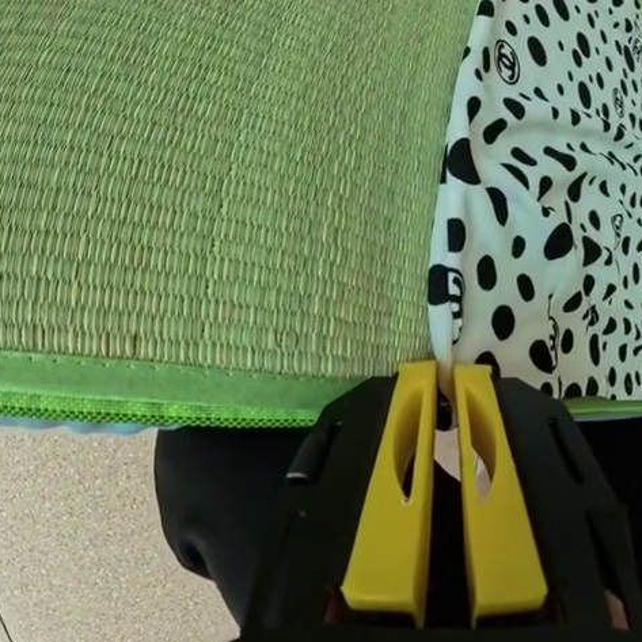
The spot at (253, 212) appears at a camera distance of 25.3 cm.
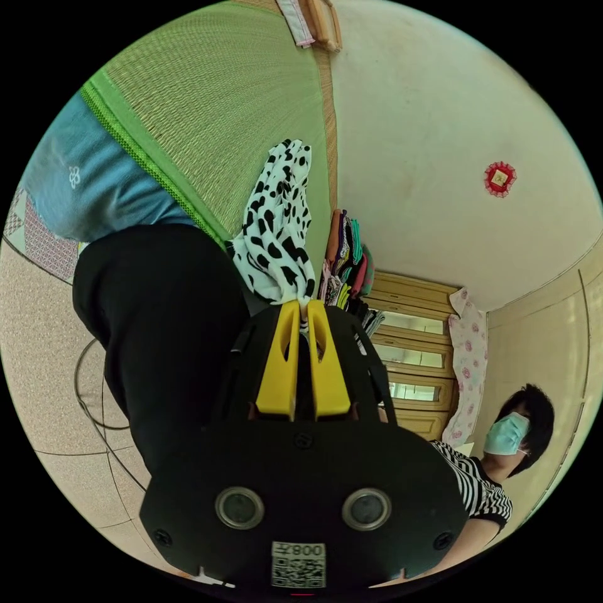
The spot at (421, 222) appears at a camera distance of 178.6 cm.
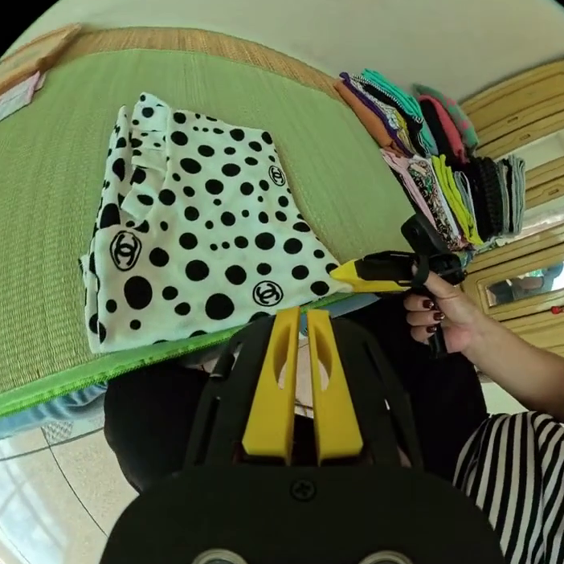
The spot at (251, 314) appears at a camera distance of 42.2 cm.
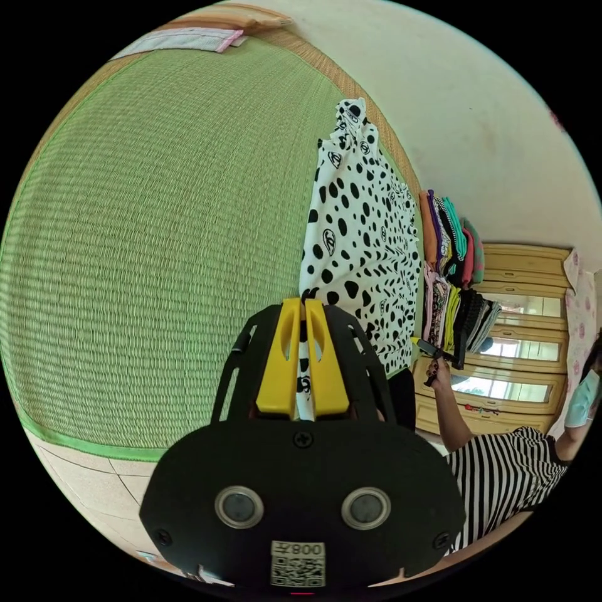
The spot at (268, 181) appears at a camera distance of 27.0 cm.
